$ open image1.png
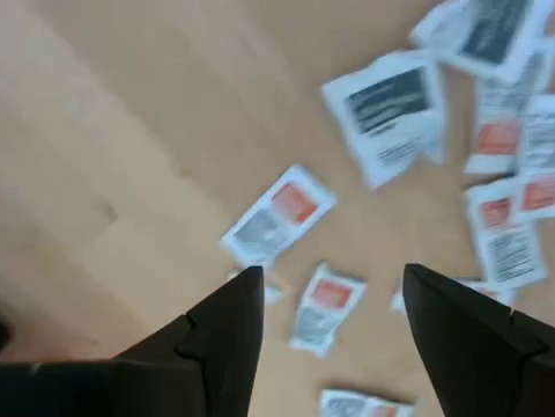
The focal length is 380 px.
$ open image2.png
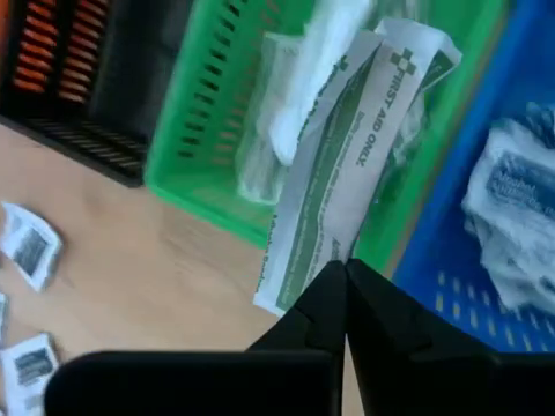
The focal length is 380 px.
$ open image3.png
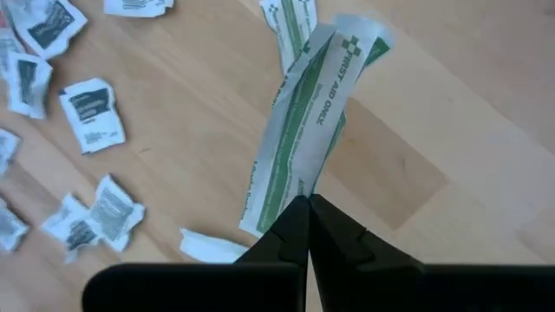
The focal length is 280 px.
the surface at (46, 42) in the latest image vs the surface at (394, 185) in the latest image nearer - The surface at (394, 185) in the latest image
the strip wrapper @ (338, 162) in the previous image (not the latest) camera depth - 108 mm
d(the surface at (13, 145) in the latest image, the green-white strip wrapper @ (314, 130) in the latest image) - 292 mm
